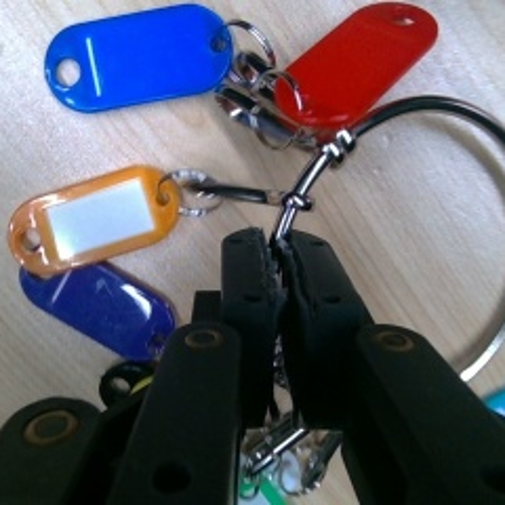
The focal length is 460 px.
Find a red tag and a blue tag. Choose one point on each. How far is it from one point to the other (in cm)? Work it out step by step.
Red tag: pixel (354, 64), depth ~ 11.3 cm
Blue tag: pixel (144, 57), depth ~ 11.5 cm
Offset in the image plane ~ 5.3 cm
Depth offset = 11.5 - 11.3 = 0.2 cm
Straight-line distance = sqrt(offset in the image plane**2 + depth offset**2) = sqrt(5.3**2 + 0.2**2) = 5.3 cm
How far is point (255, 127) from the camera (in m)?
0.121
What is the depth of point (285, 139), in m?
0.120
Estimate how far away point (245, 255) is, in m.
0.097
